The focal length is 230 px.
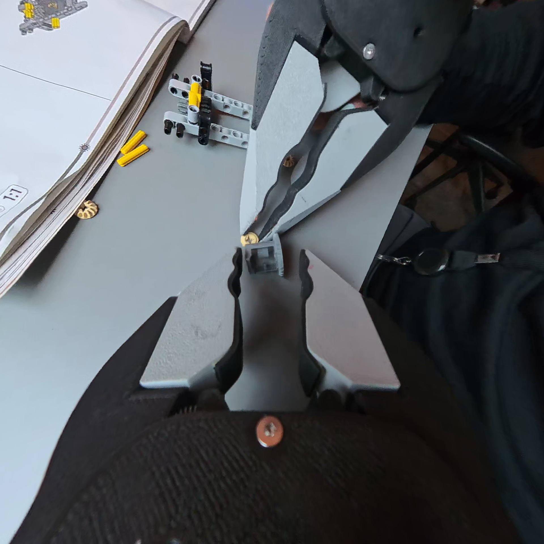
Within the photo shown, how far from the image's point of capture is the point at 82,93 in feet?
0.521

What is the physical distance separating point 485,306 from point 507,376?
0.159ft

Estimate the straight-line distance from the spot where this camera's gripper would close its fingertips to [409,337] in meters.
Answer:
0.159

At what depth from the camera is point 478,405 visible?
0.159 metres

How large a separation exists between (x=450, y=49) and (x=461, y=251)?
0.495ft

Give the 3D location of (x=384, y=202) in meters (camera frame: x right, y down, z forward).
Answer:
(0.102, -0.063, 0.208)

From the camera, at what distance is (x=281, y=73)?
0.361 feet

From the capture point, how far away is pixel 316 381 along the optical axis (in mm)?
72

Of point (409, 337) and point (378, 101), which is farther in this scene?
point (409, 337)

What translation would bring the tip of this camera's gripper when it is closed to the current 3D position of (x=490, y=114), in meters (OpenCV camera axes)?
(0.252, -0.167, 0.111)

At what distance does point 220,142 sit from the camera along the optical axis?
0.610ft

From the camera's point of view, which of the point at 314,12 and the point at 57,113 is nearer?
the point at 314,12

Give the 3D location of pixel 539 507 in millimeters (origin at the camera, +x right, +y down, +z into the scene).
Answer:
(160, 140, 136)

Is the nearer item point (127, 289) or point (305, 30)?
point (305, 30)

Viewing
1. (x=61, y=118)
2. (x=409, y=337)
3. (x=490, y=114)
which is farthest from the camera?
(x=490, y=114)

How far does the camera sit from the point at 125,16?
18.0 centimetres

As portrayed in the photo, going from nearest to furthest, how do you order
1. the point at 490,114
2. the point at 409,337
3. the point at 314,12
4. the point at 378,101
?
the point at 314,12
the point at 378,101
the point at 409,337
the point at 490,114

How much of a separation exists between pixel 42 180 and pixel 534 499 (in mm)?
352

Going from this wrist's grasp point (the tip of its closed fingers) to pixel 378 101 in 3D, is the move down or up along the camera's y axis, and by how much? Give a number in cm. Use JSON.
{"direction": "up", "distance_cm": 7.7}

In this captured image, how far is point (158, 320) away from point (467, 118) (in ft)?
1.268

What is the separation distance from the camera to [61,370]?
120mm

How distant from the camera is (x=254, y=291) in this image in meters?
0.156

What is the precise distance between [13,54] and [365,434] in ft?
0.971

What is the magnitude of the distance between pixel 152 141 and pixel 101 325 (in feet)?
0.443

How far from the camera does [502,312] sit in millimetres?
164

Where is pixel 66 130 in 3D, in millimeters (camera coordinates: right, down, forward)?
(-135, -93, 150)

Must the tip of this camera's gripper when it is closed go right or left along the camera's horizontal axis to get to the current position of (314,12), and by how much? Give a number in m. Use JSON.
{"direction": "right", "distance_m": 0.019}
